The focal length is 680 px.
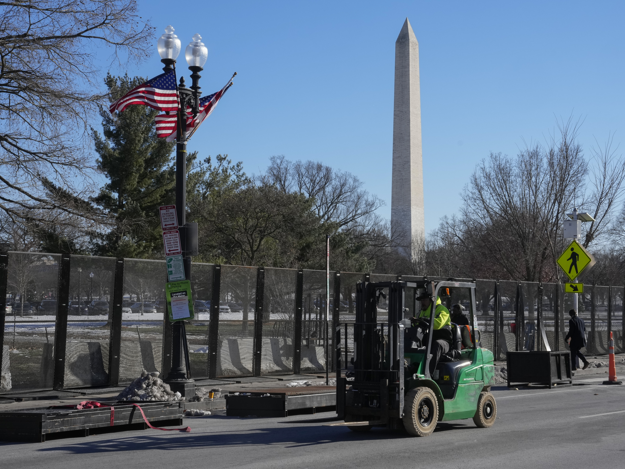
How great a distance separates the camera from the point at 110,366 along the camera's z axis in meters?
13.6

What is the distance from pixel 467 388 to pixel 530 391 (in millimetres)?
7051

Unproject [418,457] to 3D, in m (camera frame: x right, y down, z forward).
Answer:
(1.23, 2.58, 7.82)

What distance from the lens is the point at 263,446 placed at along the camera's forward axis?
852 cm

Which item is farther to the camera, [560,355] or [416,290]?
[560,355]

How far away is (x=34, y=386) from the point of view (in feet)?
40.9

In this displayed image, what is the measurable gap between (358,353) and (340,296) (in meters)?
8.59

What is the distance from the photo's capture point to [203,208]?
39698 millimetres

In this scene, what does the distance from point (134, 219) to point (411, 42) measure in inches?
1110

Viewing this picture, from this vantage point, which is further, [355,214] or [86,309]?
[355,214]

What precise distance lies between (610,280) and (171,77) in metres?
54.7

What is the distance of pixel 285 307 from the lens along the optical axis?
55.2 ft

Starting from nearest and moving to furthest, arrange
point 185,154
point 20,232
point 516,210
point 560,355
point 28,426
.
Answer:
point 28,426, point 185,154, point 560,355, point 20,232, point 516,210

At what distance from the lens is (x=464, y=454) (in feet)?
26.4

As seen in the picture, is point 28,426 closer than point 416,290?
Yes

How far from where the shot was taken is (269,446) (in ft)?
28.2

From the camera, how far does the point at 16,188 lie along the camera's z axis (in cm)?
1622

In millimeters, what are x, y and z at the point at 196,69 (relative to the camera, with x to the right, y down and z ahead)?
(-2228, -3157, 12994)

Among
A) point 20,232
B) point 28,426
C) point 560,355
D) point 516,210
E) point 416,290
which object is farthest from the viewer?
point 516,210

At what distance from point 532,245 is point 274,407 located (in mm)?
19539

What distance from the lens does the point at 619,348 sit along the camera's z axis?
26.9 meters

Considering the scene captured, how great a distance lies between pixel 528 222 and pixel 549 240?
168 cm

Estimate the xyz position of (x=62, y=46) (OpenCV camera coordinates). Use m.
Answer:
(-5.46, -4.10, 14.80)
